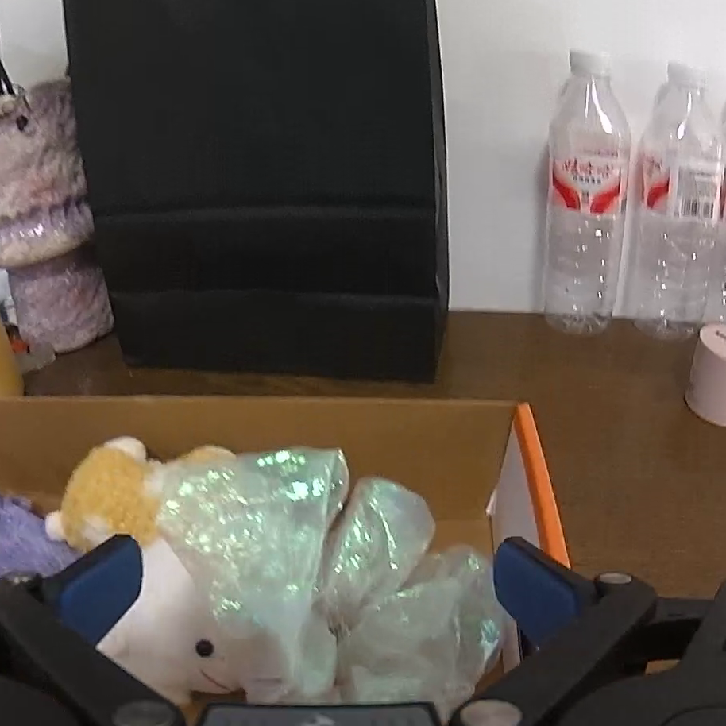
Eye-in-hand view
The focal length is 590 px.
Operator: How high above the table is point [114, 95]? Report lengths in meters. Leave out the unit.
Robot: 0.218
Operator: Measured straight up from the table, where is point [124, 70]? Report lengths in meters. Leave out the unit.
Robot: 0.234
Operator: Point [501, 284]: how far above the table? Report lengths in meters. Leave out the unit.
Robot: 0.021
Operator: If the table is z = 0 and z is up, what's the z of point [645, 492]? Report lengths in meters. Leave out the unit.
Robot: 0.000
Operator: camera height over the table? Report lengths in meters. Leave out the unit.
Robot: 0.224
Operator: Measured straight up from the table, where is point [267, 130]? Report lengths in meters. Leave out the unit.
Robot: 0.179
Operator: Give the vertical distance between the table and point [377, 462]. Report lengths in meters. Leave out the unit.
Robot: 0.038
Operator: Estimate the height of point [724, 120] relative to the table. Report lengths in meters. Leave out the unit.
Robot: 0.188
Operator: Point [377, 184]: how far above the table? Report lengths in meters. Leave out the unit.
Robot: 0.141
